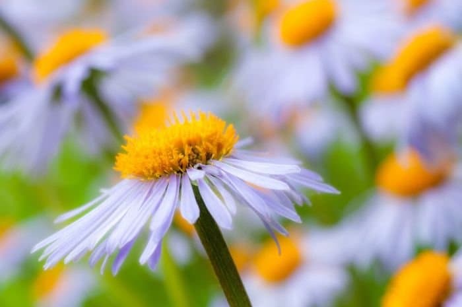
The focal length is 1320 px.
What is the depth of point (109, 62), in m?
0.24
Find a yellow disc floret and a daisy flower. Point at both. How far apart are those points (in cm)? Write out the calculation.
Yellow disc floret: at (175, 147), depth ≈ 16.5 cm
Daisy flower: at (176, 186), depth ≈ 15.8 cm
Gap in the image plane ≈ 0.5 cm
Depth gap = 16.5 - 15.8 = 0.7 cm
Total distance = √(gap in the image plane² + depth gap²) = √(0.5² + 0.7²) = 0.9 cm
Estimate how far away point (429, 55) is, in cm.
24.7
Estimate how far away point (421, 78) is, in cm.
24.7
